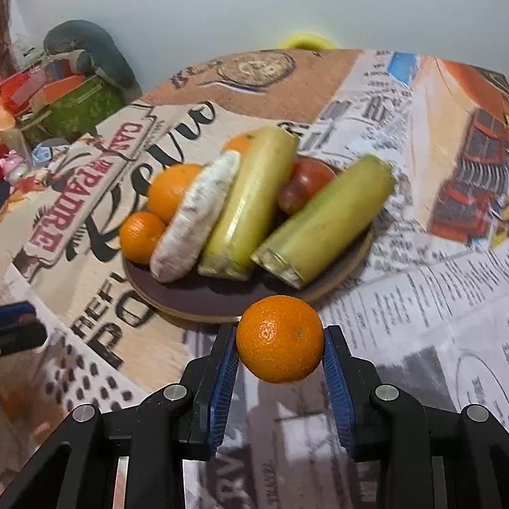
Would shoving the printed newspaper-style cloth @ <488, 293> rightward bring it closer to the middle of the picture?
Answer:
no
Were the photo reflected across its horizontal midline, where would the printed newspaper-style cloth @ <488, 293> end up, right or left?
Answer:
right
In a re-render with exponential distance fog, which would show weaker contrast, the red fruit @ <312, 174> or the small orange @ <279, 331>?
Answer:
the red fruit
When painting this scene from back to front, would the small orange @ <279, 331> be painted before the red fruit @ <312, 174>?
Answer:
no
